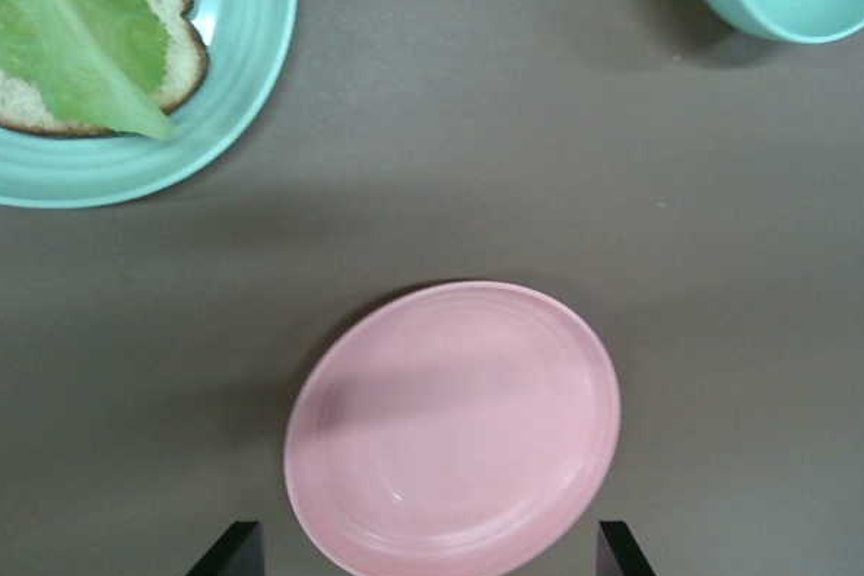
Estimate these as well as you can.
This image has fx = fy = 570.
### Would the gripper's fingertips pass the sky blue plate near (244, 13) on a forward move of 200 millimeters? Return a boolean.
true

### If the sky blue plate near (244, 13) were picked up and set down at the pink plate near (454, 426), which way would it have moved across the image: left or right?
right

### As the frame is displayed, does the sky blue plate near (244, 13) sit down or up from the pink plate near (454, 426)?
up

